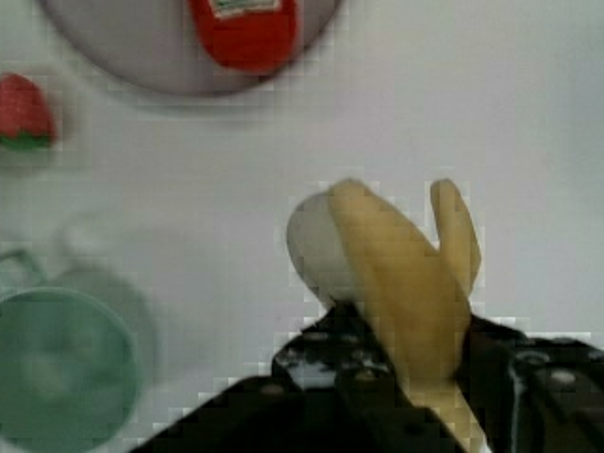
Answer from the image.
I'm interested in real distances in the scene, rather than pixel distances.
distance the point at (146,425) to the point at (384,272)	35 cm
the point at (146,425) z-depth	44 cm
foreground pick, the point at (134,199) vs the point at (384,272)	The point at (384,272)
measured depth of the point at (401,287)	15 cm
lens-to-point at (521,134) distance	45 cm
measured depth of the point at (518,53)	45 cm
